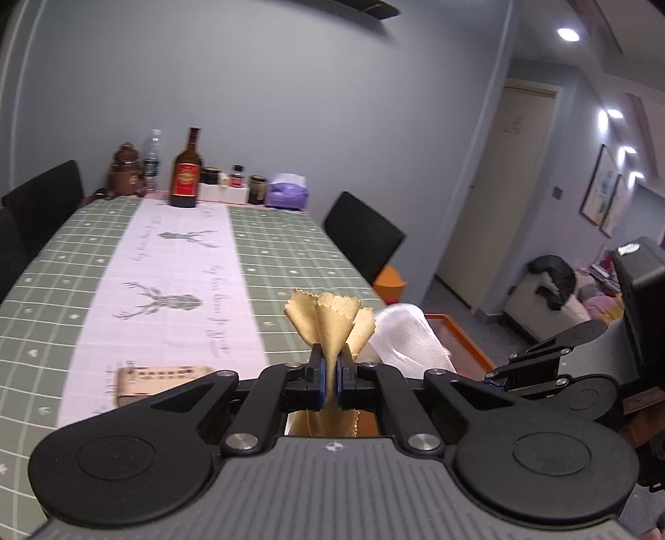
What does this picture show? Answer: A black gripper pinches a piece of yellow cloth beside a dining table with a green covering, with bottles and jars at the far end and a lit hallway to the right.
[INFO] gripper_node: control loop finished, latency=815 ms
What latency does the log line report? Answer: The log reports a latency of 815 ms.
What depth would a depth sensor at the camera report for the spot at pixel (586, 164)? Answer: 6.5 feet
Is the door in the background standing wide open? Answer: No, it's closed.
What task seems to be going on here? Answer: The gripper seems to be picking up or moving a yellow cloth near the table.
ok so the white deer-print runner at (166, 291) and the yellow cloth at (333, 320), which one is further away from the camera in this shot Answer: the white deer-print runner
